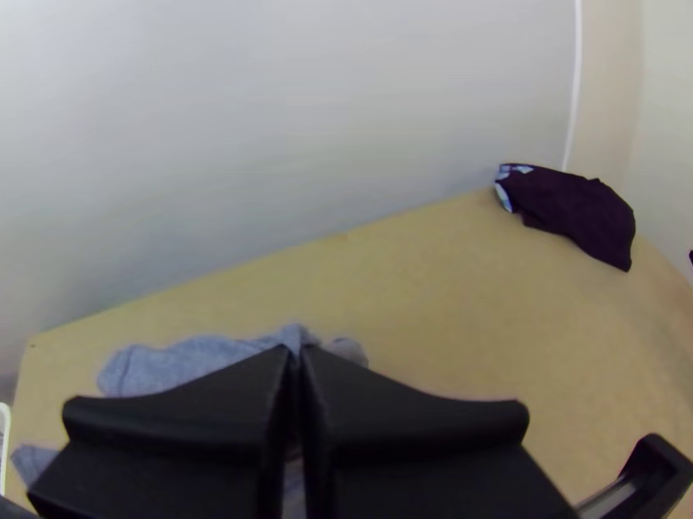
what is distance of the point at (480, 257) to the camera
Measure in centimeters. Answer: ~49.5 cm.
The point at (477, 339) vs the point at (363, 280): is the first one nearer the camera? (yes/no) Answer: Yes.
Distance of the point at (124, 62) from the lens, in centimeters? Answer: ~31.5 cm.
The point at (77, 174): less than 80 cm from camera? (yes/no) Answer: Yes.
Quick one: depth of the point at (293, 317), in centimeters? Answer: ~42.4 cm.
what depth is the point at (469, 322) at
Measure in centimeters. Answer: ~40.2 cm.
